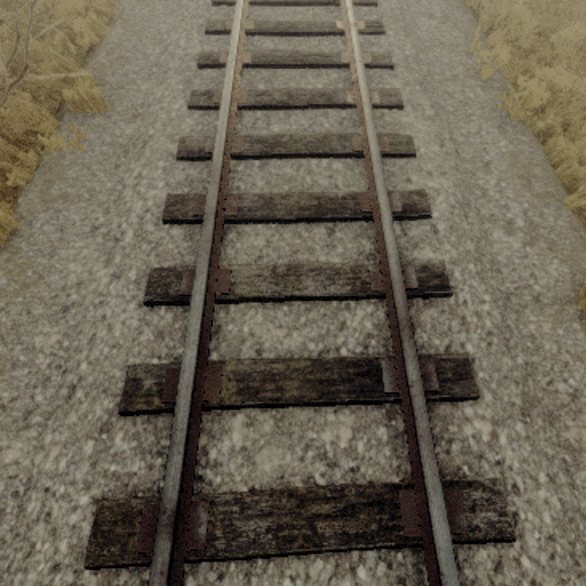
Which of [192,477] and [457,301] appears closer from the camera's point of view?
[192,477]

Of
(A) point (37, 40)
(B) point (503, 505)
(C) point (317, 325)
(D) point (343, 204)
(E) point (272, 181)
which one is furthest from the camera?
(A) point (37, 40)

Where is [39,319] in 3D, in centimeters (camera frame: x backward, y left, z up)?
(-443, 204, -24)

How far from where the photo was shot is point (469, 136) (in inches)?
238

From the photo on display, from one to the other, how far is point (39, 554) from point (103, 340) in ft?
5.15

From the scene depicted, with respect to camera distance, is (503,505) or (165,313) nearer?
(503,505)

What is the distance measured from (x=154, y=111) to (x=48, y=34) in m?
3.63

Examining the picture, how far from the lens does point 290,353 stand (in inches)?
152

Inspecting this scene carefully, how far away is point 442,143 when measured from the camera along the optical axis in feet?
19.0

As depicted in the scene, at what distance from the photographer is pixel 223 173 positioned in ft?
17.4

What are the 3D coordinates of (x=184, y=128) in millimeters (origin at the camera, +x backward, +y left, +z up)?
(-6037, 1149, 1769)

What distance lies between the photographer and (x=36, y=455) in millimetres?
3580

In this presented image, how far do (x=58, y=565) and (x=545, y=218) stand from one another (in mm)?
4985

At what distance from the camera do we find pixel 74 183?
5.68 m

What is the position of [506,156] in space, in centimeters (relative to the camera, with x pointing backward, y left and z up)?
(-577, -244, 153)

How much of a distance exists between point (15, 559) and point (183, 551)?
104 centimetres

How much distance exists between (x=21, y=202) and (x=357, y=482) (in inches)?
181

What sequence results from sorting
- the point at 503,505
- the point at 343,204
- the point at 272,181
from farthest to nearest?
the point at 272,181, the point at 343,204, the point at 503,505

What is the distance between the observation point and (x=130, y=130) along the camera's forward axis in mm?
6332

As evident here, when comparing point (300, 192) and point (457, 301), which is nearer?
point (457, 301)

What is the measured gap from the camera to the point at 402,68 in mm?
6879

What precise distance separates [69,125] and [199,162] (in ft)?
5.94

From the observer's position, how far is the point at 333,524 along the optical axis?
2920 millimetres
